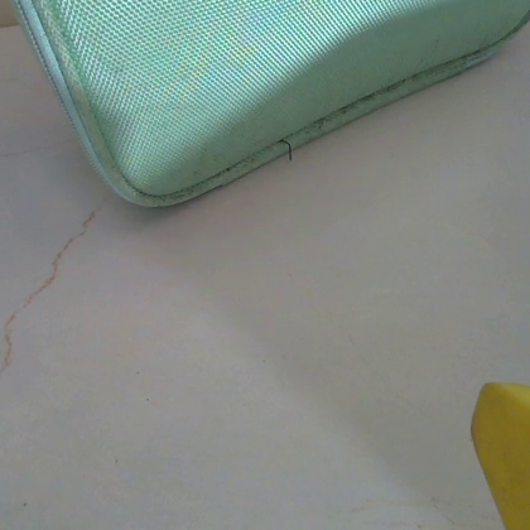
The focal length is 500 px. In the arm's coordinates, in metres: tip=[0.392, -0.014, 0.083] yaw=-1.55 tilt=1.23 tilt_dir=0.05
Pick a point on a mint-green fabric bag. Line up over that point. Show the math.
Mint-green fabric bag: pixel (278, 38)
Going straight down, the gripper lands at: (249, 514)
Error right in the picture ≈ 0.024 m
Error up in the picture ≈ 0.141 m
Picture right, in the arm's axes = (cos(yaw), sin(yaw)) = (cos(-1.55), sin(-1.55)) = (0.021, -1.000)
Picture up, in the arm's axes = (-sin(yaw), cos(yaw)) = (1.000, 0.021)
Move = error right × picture right + error up × picture up = 0.024 × (0.021, -1.000) + 0.141 × (1.000, 0.021) = (0.142, -0.021) m
Goal = tip + move = (0.392, -0.014) + (0.142, -0.021) = (0.534, -0.035) m
Distance to move = √(0.142² + (-0.021)²) = 0.144 m
Lined up to begin with (within 0.02 m)? 0.144 ≥ 0.02, so no
